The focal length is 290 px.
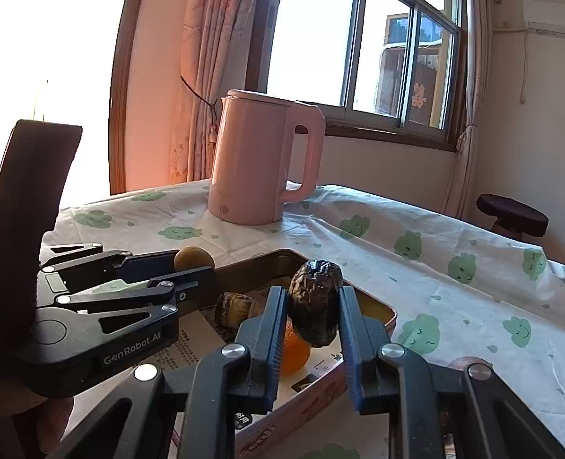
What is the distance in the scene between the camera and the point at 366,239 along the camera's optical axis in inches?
17.70

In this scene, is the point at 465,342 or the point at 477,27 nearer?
the point at 465,342

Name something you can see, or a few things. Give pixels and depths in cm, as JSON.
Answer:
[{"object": "dark wrinkled fruit", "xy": [315, 303], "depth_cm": 11.4}]

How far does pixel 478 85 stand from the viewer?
165.1cm

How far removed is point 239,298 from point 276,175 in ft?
0.881

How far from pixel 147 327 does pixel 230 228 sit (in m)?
0.350

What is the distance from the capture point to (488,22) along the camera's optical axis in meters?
1.471

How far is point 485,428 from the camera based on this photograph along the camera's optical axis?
41mm

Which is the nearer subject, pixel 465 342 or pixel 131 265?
pixel 131 265

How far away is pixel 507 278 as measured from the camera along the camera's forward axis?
0.319m

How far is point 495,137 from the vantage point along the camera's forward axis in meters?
1.878

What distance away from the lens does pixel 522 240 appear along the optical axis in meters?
1.625

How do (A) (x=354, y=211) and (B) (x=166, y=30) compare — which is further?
(B) (x=166, y=30)

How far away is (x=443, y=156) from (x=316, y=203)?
1.923 metres

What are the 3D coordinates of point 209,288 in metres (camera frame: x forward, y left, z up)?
(0.191, 0.050, -0.040)

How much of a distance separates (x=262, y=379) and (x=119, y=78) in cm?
114.4

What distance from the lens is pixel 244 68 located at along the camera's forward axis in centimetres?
105.9

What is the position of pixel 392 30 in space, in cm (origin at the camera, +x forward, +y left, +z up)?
(143.7, -67.7, 127.6)
